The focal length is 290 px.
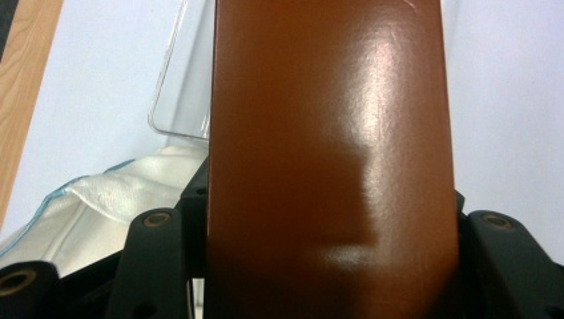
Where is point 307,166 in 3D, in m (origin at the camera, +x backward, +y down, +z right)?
(-0.071, 0.002, 0.006)

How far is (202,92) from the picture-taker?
0.262m

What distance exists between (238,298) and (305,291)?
0.016m

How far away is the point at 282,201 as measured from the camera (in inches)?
2.76

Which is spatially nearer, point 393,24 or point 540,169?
point 393,24

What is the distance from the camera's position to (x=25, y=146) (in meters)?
0.287

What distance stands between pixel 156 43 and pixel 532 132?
0.330 meters

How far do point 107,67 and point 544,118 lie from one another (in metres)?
0.382

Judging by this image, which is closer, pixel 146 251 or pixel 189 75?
pixel 146 251

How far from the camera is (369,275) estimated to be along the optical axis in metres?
0.068

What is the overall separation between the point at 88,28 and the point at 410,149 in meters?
0.345

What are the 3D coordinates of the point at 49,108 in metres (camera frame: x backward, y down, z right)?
(-0.288, -0.052, -0.234)

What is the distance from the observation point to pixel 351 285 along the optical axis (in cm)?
6.8

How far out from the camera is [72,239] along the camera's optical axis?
0.594 ft

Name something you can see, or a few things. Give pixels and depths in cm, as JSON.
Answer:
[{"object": "brown box", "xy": [329, 153], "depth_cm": 7.1}]

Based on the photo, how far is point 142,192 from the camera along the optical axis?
15.0cm

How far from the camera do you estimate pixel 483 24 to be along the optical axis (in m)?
0.231

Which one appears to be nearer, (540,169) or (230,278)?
(230,278)
